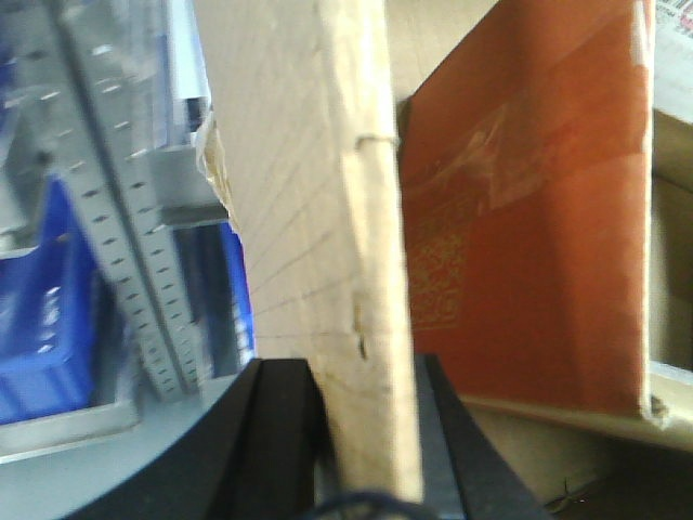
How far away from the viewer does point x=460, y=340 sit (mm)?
213 millimeters
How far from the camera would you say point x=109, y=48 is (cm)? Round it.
48 centimeters
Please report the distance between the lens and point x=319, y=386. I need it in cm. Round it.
9 centimeters
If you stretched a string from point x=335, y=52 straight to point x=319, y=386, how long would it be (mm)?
56 millimeters
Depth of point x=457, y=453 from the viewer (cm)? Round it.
7 centimeters
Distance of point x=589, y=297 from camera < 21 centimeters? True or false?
true
